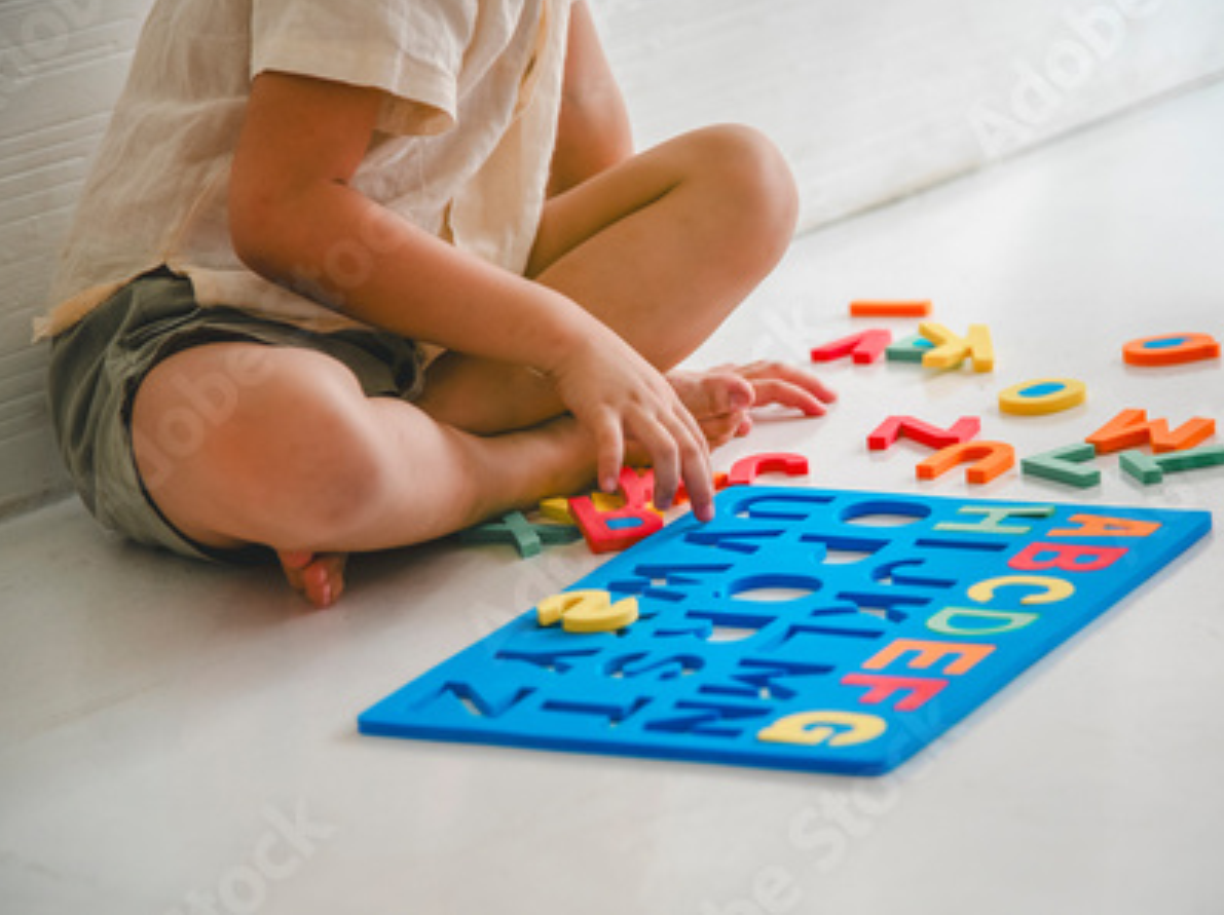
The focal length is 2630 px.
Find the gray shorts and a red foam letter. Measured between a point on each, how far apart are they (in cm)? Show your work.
Gray shorts: at (137, 352), depth: about 123.4 cm
Red foam letter: at (1068, 556), depth: about 116.6 cm
Gap in the image plane: about 43.6 cm
Depth gap = 123.4 - 116.6 = 6.8 cm
Straight-line distance = sqrt(gap in the image plane^2 + depth gap^2) = sqrt(43.6^2 + 6.8^2) = 44.1 cm
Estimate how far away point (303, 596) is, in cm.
124.6
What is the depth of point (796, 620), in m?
1.138
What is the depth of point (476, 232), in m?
1.351
